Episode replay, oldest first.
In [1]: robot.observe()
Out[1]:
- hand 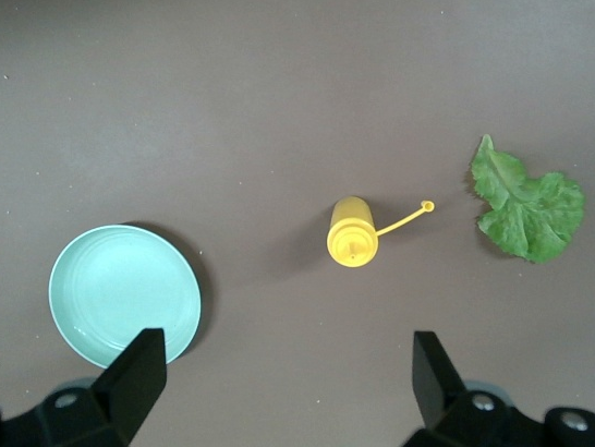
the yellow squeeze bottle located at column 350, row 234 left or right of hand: right
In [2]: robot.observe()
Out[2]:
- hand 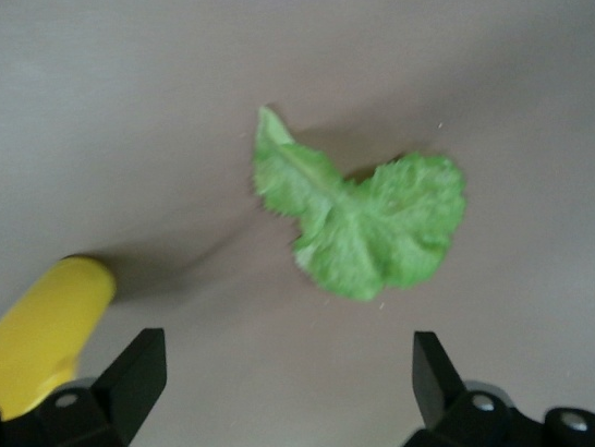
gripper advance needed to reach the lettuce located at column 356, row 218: 13.2 cm
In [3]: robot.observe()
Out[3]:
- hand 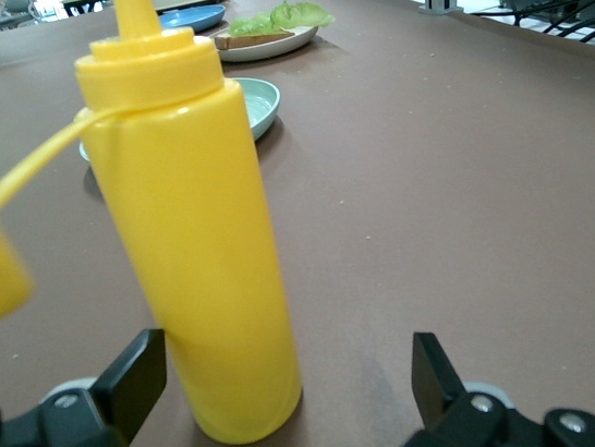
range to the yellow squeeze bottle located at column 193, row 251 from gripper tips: 7.1 cm
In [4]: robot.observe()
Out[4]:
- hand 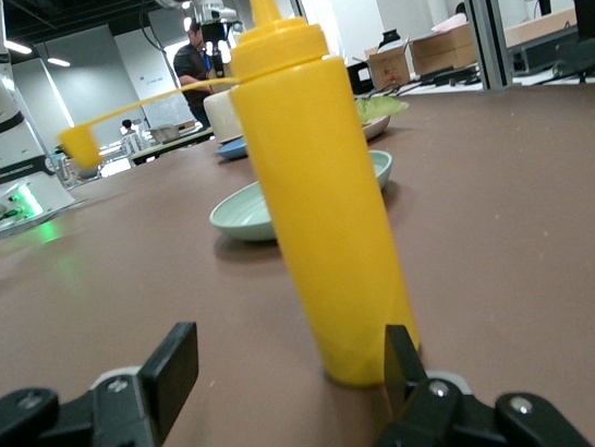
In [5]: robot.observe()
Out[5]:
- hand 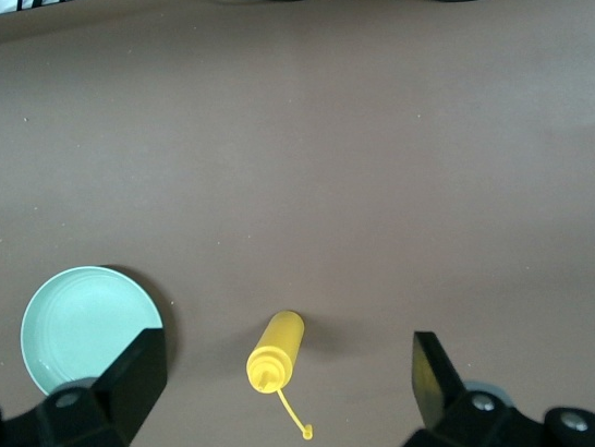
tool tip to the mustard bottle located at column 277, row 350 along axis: 25.8 cm
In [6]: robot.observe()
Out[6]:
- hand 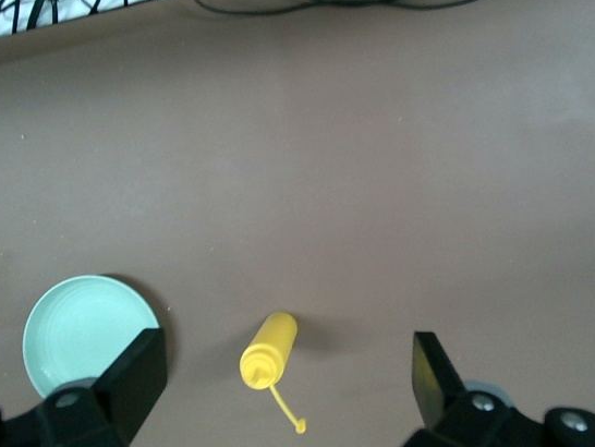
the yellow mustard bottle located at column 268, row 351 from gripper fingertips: 31.1 cm
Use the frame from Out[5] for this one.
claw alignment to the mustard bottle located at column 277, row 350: left 3.2 cm; down 14.0 cm
